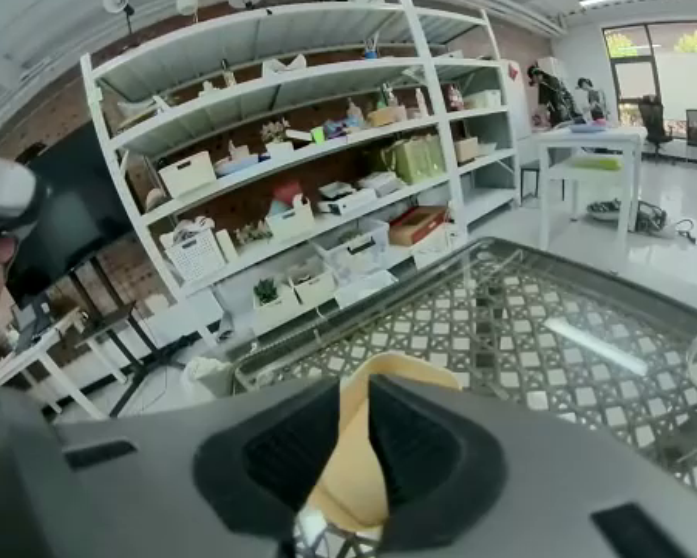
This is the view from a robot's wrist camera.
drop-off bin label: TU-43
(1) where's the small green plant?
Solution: it's on the bottom part of the shelving, next to a white bin.
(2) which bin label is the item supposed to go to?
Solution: bin TU-43
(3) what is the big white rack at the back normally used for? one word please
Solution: storage
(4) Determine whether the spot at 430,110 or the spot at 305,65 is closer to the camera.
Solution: spot at 305,65
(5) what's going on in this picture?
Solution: a gripper is holding a tan, spoon-like object over a glass-topped table, with white shelves full of bins and other stuff behind it.
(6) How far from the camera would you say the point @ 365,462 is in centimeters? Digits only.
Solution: 20
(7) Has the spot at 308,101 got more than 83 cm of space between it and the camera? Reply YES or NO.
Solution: YES.
